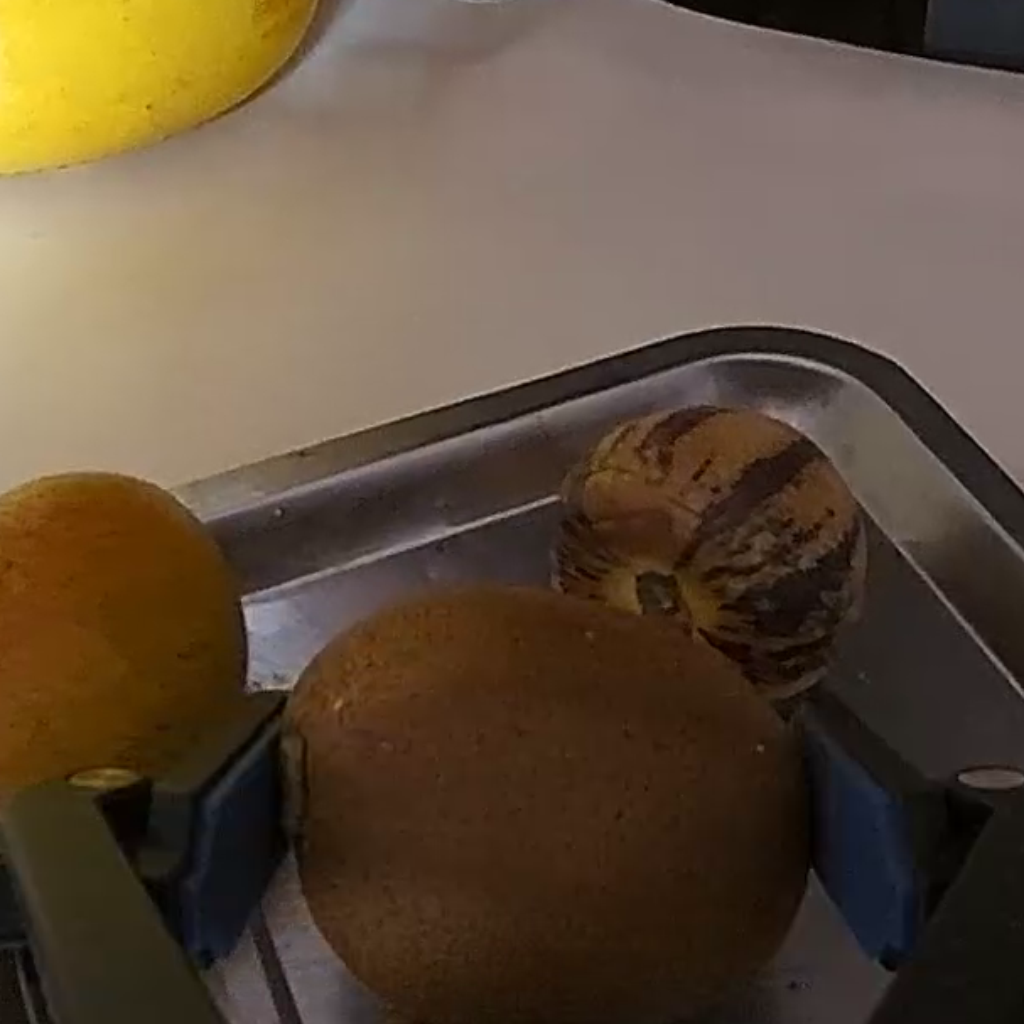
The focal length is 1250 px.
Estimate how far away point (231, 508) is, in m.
0.226
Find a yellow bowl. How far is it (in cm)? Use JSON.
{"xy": [61, 22], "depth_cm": 29.3}
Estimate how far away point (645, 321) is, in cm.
29.7
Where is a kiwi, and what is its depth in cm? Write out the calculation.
Location: (549, 798)
Edges: (297, 831), (804, 793)
Apparent size = sqrt((804 - 297)**2 + (831 - 793)**2) = 508 px
True size ~ 5.3 cm
Distance = focal length * true size / apparent size = 1250 * 5.3 / 508 = 13.0 cm
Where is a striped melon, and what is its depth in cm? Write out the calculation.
Location: (717, 525)
Edges: (584, 459), (859, 604)
Apparent size = sqrt((859 - 584)**2 + (604 - 459)**2) = 311 px
True size ~ 4.8 cm
Distance = focal length * true size / apparent size = 1250 * 4.8 / 311 = 19.3 cm
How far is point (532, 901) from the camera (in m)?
0.117
